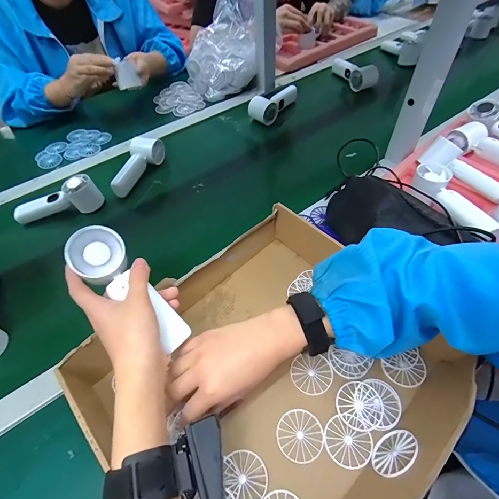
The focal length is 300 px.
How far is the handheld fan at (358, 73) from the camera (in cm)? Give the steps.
Edges: (331, 70), (378, 79)
True size ≈ 13.0 cm
Size in the image = √((378 - 331)² + (79 - 70)²) = 48 px
Distance = focal length × true size / size in the image = 300 × 13.0 / 48 = 81.2 cm
